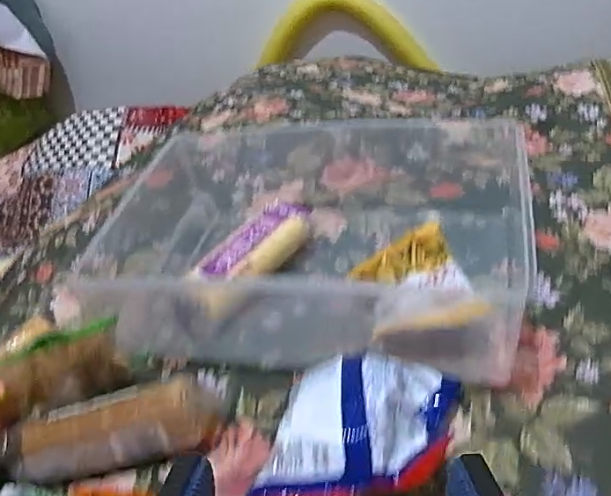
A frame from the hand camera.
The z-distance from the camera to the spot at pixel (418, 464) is 19.4cm.
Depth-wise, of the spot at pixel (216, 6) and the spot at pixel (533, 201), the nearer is the spot at pixel (533, 201).
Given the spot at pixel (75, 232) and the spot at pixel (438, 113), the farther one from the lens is the spot at pixel (438, 113).
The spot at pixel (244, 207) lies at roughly 43.3cm from the camera.
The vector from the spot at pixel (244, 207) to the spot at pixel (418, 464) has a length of 28.1cm.
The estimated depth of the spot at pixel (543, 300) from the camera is 30.6cm.
